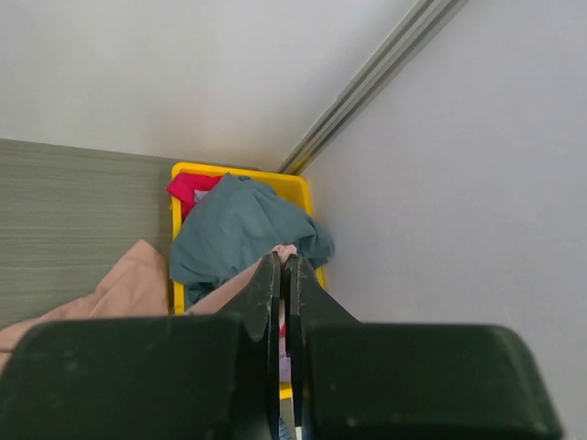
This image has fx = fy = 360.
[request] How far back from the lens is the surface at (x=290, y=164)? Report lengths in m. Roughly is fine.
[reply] About 0.70 m from the camera.
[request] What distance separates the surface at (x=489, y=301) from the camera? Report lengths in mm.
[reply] Close to 358 mm.
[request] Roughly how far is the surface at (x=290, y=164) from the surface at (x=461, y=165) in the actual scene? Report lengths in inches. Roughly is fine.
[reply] Somewhere around 14 in.
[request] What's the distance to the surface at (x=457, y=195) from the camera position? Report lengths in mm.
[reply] Approximately 396 mm.
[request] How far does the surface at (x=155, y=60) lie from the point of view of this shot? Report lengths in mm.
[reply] About 446 mm.
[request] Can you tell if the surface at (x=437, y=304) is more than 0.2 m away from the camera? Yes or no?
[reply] yes
